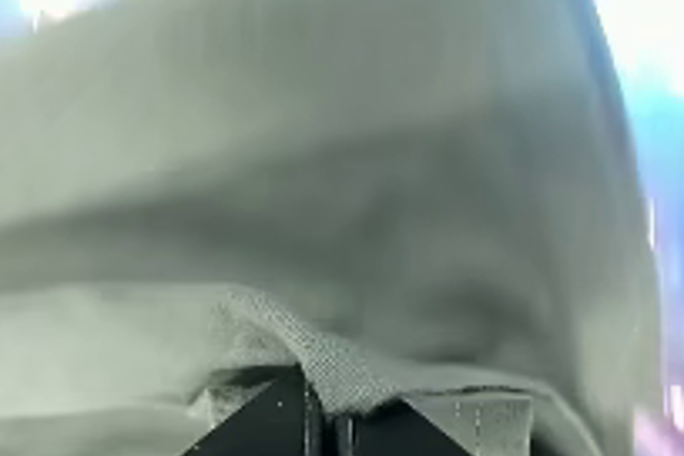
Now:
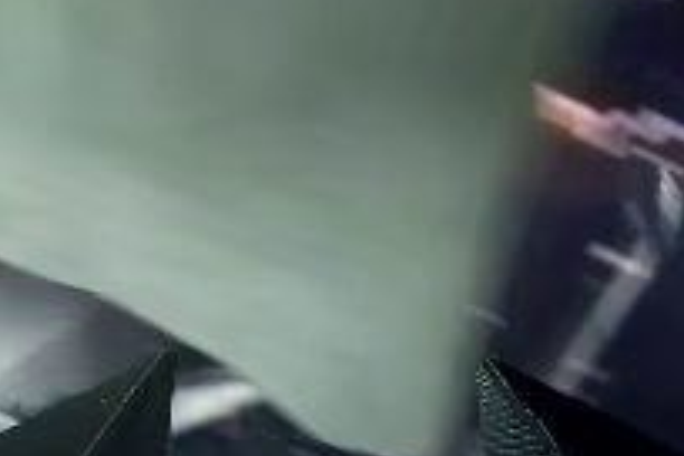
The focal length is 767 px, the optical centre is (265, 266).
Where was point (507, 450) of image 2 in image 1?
on the gripper
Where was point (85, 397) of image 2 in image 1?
on the gripper
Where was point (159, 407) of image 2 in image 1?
on the gripper
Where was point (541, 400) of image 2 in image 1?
on the gripper
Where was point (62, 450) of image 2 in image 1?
on the gripper
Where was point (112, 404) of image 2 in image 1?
on the gripper
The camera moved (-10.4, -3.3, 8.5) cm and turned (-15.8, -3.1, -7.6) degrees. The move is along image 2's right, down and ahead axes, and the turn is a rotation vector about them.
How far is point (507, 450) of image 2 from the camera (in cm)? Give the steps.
In image 1: it moves with the camera, so can't triangulate
Depth ≈ 15.2 cm
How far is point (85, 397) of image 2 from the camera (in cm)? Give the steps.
In image 1: it moves with the camera, so can't triangulate
Depth ≈ 14.0 cm
